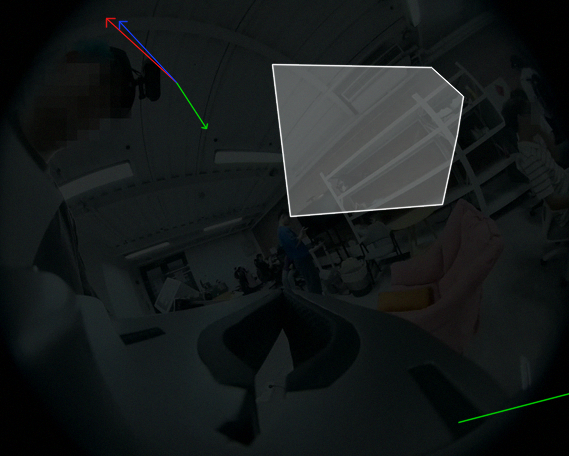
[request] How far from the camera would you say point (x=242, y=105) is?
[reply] 1.38m
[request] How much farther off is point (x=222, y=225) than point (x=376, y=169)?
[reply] 1.69m
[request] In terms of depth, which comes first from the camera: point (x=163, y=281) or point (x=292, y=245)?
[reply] point (x=292, y=245)
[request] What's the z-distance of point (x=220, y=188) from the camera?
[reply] 2.88m
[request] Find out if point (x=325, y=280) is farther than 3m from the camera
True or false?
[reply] false
